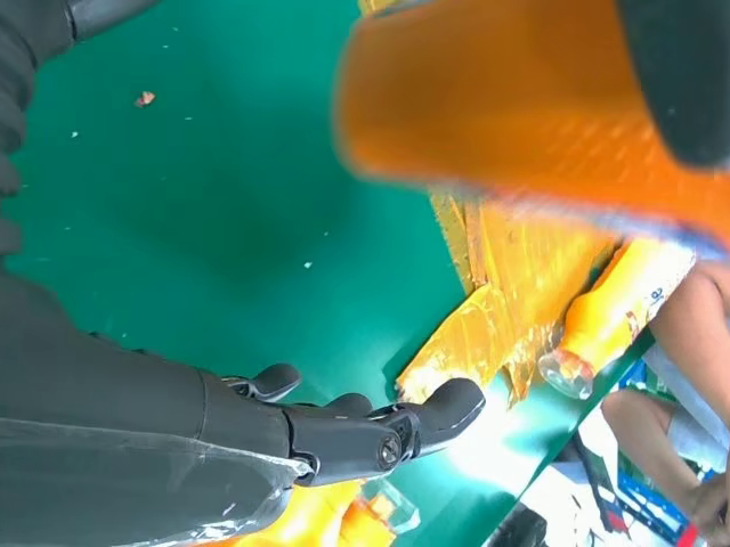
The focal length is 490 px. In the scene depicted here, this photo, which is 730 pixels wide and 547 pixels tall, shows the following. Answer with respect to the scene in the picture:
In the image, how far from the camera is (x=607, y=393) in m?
0.770

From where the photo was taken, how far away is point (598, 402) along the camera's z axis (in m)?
0.763

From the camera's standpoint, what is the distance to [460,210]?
15.06 inches

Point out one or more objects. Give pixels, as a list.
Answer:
- green table (218, 228)

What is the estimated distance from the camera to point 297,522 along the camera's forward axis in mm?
298

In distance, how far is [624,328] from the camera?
519 mm

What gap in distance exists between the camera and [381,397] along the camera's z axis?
0.406 metres
